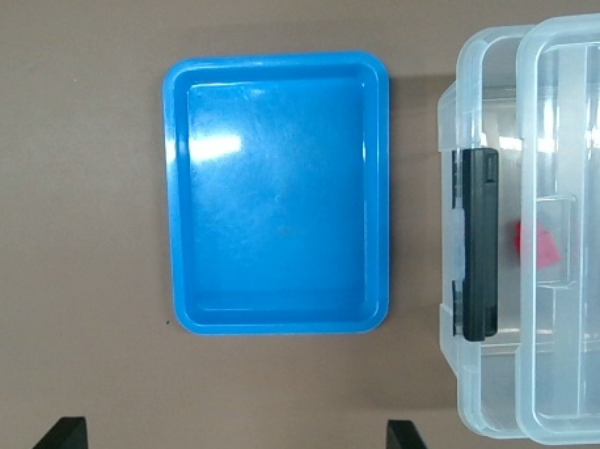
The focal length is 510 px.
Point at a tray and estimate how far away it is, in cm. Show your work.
Position in the image: (181, 199)
Endpoints: (276, 56), (278, 333)
Size in pixels = sqrt((278 - 276)**2 + (333 - 56)**2) = 277 px
Actual size ~ 33.4 cm
Distance from the camera = focal length * actual size / size in pixels = 510 * 33.4 / 277 = 61.5 cm
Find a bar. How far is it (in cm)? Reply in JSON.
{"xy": [480, 246], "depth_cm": 46.1}
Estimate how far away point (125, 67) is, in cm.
62.4
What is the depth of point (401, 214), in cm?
63.6
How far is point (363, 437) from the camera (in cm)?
67.9
